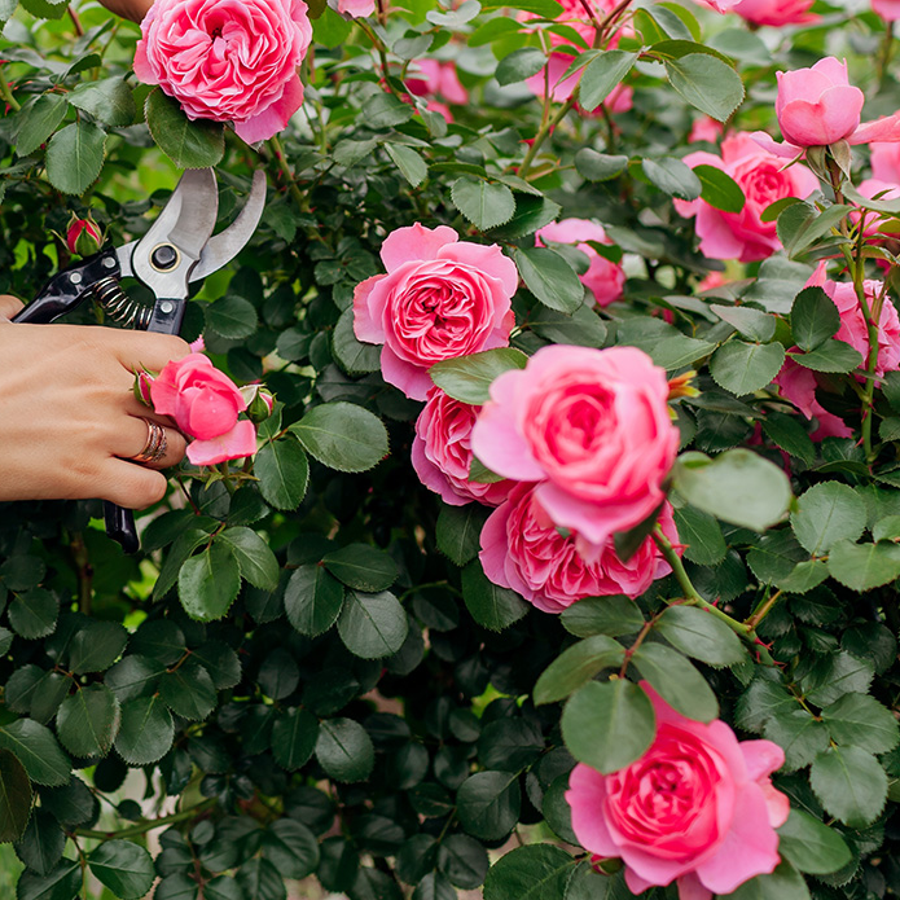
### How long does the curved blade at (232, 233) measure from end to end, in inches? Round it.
3

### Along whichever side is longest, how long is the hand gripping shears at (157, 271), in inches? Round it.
8

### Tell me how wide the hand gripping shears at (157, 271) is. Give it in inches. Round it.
2

